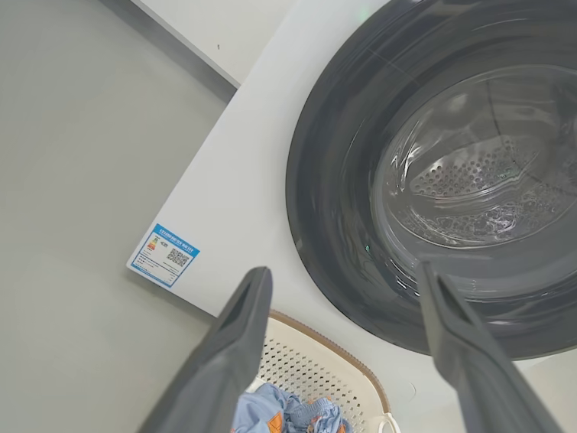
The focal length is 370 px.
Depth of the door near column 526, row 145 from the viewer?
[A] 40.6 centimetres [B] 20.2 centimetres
[A] 40.6 centimetres
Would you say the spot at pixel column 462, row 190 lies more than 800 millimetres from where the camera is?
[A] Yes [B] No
[B] No
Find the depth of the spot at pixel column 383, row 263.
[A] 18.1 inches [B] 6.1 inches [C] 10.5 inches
[A] 18.1 inches
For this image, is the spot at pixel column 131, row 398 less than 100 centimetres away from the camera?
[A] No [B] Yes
[B] Yes
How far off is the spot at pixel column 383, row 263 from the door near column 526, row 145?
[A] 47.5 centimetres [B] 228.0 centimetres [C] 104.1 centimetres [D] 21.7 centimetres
[D] 21.7 centimetres
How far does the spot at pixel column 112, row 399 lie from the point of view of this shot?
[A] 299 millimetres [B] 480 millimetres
[B] 480 millimetres
